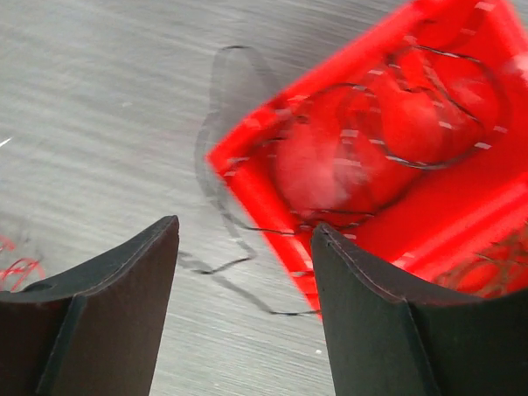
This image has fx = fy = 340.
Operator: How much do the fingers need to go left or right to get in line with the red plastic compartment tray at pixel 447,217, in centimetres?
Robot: Best guess: 11.3 cm to the right.
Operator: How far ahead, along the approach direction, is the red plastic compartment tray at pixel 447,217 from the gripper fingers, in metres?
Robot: The red plastic compartment tray at pixel 447,217: 0.027 m.
